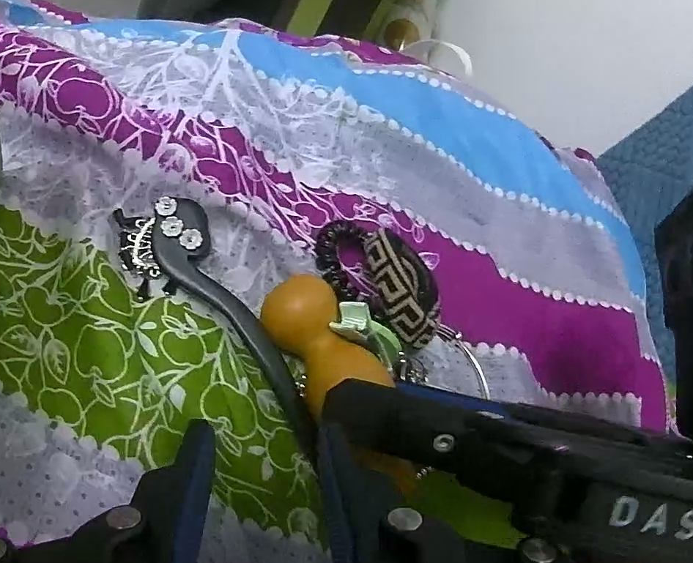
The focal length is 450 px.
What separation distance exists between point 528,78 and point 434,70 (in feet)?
1.115

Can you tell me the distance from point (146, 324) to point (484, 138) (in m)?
0.243

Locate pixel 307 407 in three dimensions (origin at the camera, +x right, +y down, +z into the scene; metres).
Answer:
(-0.012, 0.042, 0.145)

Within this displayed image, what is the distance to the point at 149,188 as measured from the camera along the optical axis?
153 mm

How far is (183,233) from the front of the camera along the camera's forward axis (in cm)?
14.8

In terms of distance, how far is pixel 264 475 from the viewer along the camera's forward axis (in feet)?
0.440

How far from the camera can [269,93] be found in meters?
0.223

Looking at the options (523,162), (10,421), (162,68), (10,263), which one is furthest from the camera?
(523,162)

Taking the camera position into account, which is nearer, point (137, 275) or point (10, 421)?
point (10, 421)

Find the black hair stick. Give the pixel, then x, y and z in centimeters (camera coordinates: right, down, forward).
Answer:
(233, 322), at (-3.8, 1.4, 14.7)

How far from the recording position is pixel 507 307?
24.7 centimetres

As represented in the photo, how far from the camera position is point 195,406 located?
0.131m

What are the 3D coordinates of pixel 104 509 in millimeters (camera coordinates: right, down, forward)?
(-66, 64, 102)

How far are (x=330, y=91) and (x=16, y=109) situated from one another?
16.2 cm

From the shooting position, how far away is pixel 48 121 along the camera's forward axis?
5.32 inches

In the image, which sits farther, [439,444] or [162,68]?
[162,68]

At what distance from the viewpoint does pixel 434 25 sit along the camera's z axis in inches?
28.95

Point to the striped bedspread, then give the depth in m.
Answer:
(423,176), 0.256 m

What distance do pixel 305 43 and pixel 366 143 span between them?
0.467 ft
